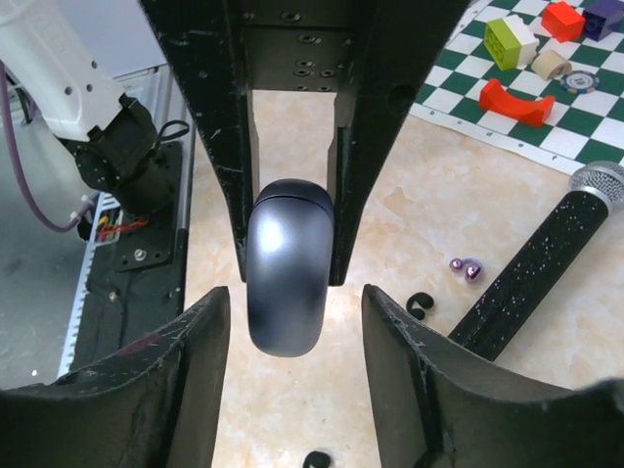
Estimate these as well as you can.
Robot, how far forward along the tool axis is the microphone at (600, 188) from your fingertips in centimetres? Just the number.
18.9

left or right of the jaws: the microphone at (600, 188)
right

